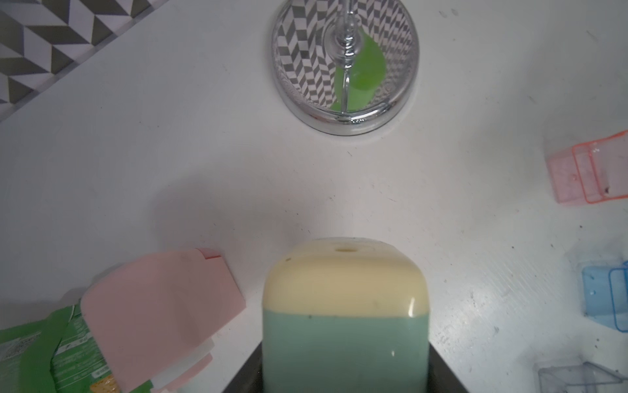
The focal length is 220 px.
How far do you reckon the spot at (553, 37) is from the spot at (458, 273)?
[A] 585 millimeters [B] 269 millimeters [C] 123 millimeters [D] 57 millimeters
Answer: [B] 269 millimeters
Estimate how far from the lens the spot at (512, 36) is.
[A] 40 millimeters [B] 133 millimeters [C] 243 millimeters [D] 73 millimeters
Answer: [C] 243 millimeters
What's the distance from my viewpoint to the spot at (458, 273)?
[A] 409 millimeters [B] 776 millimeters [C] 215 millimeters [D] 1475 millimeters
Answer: [C] 215 millimeters
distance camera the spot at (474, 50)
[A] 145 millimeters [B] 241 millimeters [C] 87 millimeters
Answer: [B] 241 millimeters
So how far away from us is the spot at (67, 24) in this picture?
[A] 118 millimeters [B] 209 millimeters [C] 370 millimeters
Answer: [B] 209 millimeters
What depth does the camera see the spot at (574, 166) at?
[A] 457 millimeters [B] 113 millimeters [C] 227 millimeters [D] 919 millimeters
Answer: [C] 227 millimeters
